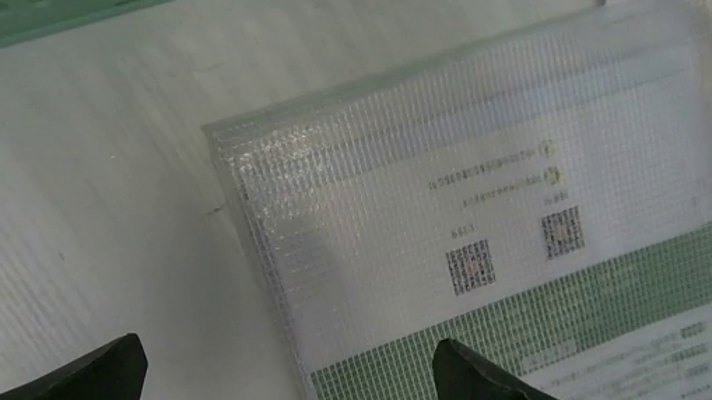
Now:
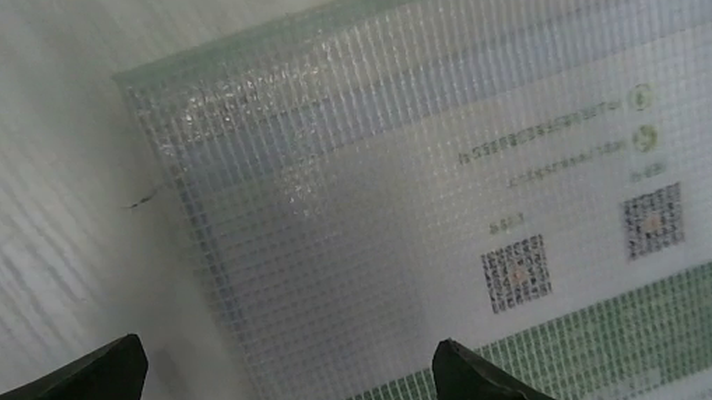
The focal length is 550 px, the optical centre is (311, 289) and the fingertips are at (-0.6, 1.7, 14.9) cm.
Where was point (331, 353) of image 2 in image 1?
[344, 319]
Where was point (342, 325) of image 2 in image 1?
[351, 299]
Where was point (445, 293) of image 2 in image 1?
[422, 279]
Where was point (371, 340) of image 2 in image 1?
[372, 311]
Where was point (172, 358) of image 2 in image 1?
[225, 321]
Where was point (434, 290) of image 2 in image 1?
[414, 276]
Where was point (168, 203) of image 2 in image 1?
[234, 211]
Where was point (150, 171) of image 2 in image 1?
[224, 189]
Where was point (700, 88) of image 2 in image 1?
[585, 143]
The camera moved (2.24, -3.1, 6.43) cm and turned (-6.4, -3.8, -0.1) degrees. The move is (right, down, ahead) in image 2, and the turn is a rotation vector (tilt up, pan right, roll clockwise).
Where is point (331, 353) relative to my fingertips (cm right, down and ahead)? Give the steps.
Same point in image 1: (344, 319)
Lens distortion: small
Without the rotation = (344, 319) rotated by (6.4, 3.8, 0.1) degrees = (381, 258)
Disparity in y = 258 - 353 = -95 px
Pixels from centre = 258 - 289 = -31 px
Depth = (focal length × move down - pixels from centre × move ahead) / disparity = (550 × (-3.1) - (-31) × 6.43) / (-95) = (-1705 - (-199.33)) / (-95) = -1505.67 / (-95) = 15.8 cm
Right of the camera = (x - centre x) × depth / focal length = (331 - 311) × 15.8 / 550 = 0.6 cm
Down from the camera = (y - centre y) × depth / focal length = (353 - 289) × 15.8 / 550 = 1.8 cm
Offset = (right, down, depth) - fingertips = (0.6, 1.8, 15.8) - (-0.6, 1.7, 14.9) = (1.2, 0.1, 0.9) cm
If I closed now, would that point be between the fingertips? yes
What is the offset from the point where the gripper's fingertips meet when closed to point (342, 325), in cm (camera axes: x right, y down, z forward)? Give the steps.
Same point in image 1: (351, 299)
Lens distortion: small
Without the rotation = (351, 299) rotated by (6.4, 3.8, 0.1) degrees = (388, 237)
Disparity in y = 237 - 325 = -88 px
Pixels from centre = 237 - 289 = -52 px
Depth = (focal length × move down - pixels from centre × move ahead) / disparity = (550 × (-3.1) - (-52) × 6.43) / (-88) = (-1705 - (-334.36)) / (-88) = -1370.64 / (-88) = 15.6 cm
Right of the camera = (x - centre x) × depth / focal length = (342 - 311) × 15.6 / 550 = 0.9 cm
Down from the camera = (y - centre y) × depth / focal length = (325 - 289) × 15.6 / 550 = 1.0 cm
Offset = (right, down, depth) - fingertips = (0.9, 1.0, 15.6) - (-0.6, 1.7, 14.9) = (1.5, -0.7, 0.7) cm
If I closed now, would that point be between the fingertips? maybe
